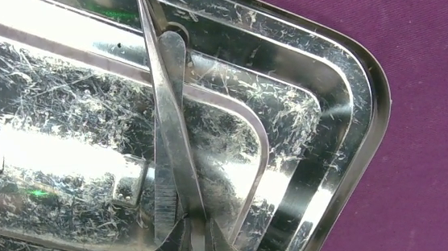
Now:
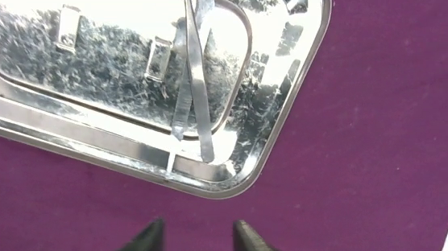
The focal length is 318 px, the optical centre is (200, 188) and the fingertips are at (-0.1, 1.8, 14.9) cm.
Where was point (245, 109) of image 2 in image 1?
[257, 235]
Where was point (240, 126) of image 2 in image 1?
out of view
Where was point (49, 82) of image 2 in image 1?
out of view
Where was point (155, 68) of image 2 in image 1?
[126, 192]
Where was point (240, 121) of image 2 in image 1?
[250, 249]
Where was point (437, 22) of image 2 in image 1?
out of view
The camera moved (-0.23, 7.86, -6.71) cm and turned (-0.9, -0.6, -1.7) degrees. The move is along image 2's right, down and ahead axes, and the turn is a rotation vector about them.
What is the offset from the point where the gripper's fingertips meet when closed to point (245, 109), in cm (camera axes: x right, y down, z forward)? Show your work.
In image 1: (257, 235)
Lens distortion: small
With the camera's turn undone = (257, 235) rotated by (0.9, 0.6, 1.7) degrees = (259, 232)
Shift in y = 232 - 109 = 123 px
Pixels from centre = 232 - 188 = 44 px
Depth = (focal length * move down - pixels from centre * move ahead) / shift = (318 * 7.86 - 44 * (-6.71)) / 123 = (2499.48 - (-295.24)) / 123 = 2794.72 / 123 = 22.7 cm
Right of the camera = (x - centre x) * depth / focal length = (245 - 200) * 22.7 / 318 = 3.2 cm
Down from the camera = (y - centre y) * depth / focal length = (109 - 188) * 22.7 / 318 = -5.6 cm
From the fingertips = (right, down, depth) - fingertips = (3.2, -5.6, 22.7) - (-0.1, 1.8, 14.9) = (3.3, -7.4, 7.8) cm
Between the fingers? no
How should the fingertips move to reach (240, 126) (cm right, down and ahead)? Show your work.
In image 1: out of view, so can't triangulate
Depth ≈ 22.9 cm
Right of the camera = (x - centre x) * depth / focal length = (240 - 200) * 22.9 / 318 = 2.9 cm
Down from the camera = (y - centre y) * depth / focal length = (126 - 188) * 22.9 / 318 = -4.5 cm
From the fingertips = (right, down, depth) - fingertips = (2.9, -4.5, 22.9) - (-0.1, 1.8, 14.9) = (3.0, -6.3, 8.0) cm
Between the fingers? no
